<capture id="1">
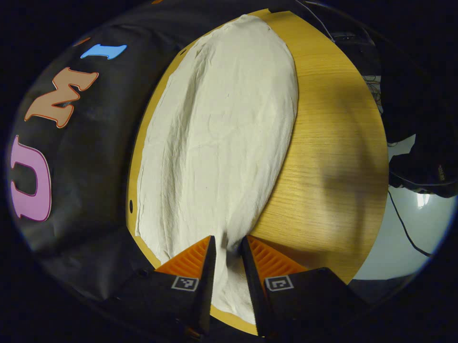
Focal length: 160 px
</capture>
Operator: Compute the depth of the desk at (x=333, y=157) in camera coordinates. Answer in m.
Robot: 0.101
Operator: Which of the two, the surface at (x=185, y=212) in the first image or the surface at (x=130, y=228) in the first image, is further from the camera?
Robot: surface at (x=130, y=228) in the first image
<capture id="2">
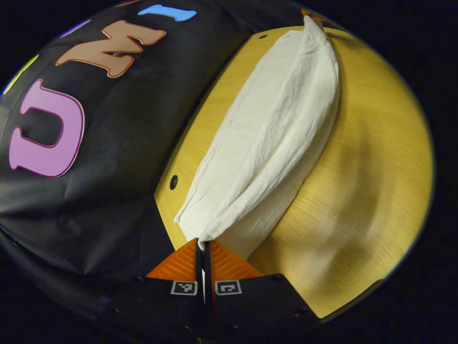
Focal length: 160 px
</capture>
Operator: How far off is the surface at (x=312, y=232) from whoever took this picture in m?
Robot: 0.160
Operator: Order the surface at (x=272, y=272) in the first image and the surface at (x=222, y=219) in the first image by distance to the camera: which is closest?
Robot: surface at (x=272, y=272) in the first image
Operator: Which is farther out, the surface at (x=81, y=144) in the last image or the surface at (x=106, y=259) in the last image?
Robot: surface at (x=106, y=259) in the last image
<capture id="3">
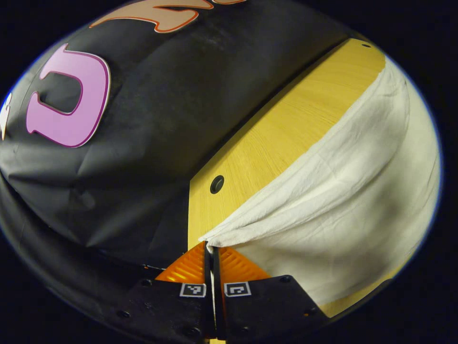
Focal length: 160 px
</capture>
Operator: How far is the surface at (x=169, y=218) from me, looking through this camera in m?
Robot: 0.553
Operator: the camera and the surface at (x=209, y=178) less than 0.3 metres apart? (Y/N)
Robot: N.
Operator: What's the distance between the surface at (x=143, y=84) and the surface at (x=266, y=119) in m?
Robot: 0.303
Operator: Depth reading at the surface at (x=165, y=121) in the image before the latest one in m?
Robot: 0.495
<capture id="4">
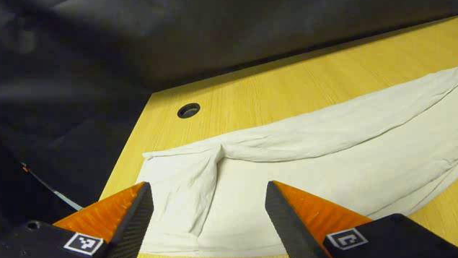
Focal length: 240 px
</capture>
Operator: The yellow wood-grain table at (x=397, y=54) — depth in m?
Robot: 0.416
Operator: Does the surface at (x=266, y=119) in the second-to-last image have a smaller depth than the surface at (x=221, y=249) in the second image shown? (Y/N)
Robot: N.
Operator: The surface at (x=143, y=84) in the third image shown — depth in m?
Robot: 0.230
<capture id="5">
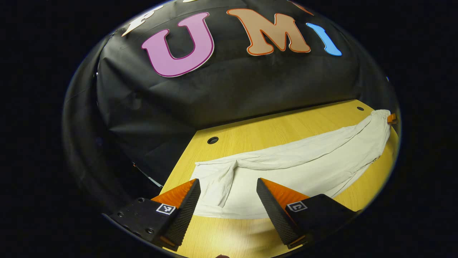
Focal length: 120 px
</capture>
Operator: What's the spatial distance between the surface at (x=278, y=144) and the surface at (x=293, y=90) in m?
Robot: 0.285
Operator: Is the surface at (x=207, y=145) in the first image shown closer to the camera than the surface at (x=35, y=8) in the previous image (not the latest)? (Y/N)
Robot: Y.
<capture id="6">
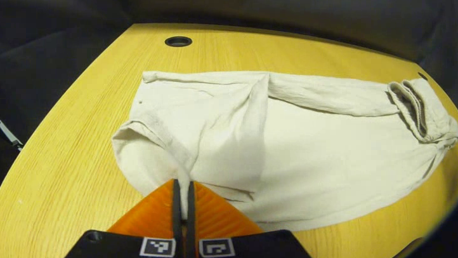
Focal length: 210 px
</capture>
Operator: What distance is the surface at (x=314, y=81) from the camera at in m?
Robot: 0.269
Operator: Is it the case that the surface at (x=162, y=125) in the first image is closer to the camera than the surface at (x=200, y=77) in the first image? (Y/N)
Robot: N.
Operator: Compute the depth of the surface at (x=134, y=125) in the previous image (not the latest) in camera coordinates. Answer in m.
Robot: 0.461
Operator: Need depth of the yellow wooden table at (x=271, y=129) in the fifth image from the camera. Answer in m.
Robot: 0.448
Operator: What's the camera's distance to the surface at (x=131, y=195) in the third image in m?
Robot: 0.435
